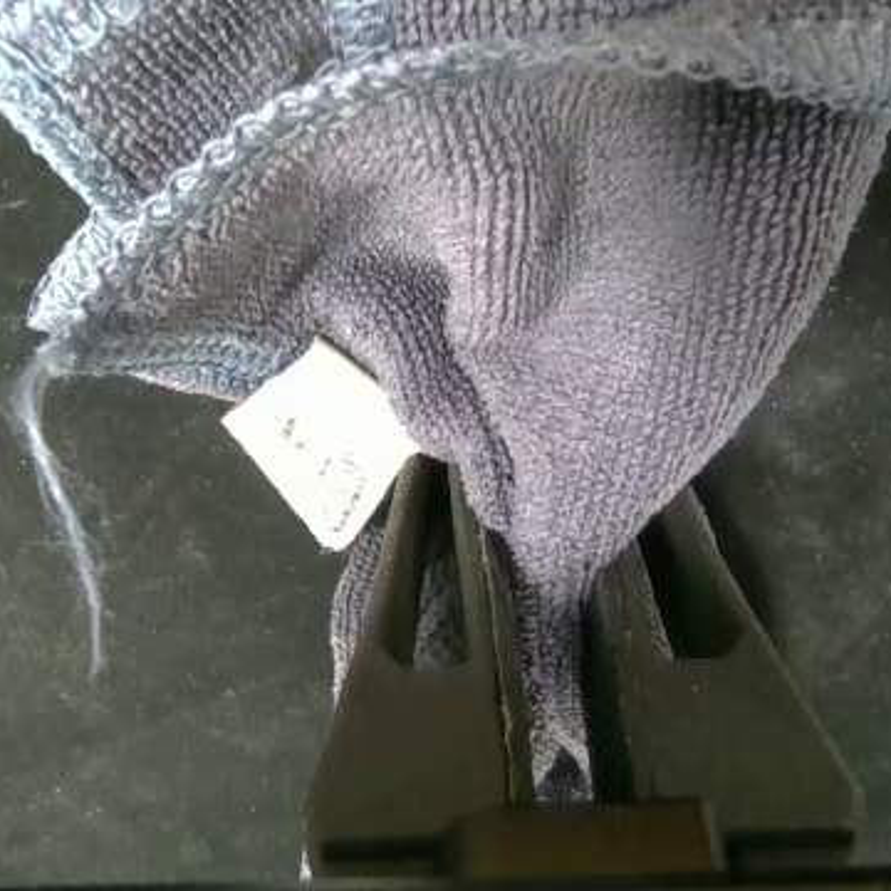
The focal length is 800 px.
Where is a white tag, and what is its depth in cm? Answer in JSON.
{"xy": [315, 429], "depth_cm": 11.4}
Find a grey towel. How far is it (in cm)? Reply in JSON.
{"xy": [513, 189], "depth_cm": 8.8}
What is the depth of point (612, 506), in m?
0.090
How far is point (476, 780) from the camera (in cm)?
7.2
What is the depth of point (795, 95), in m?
0.078
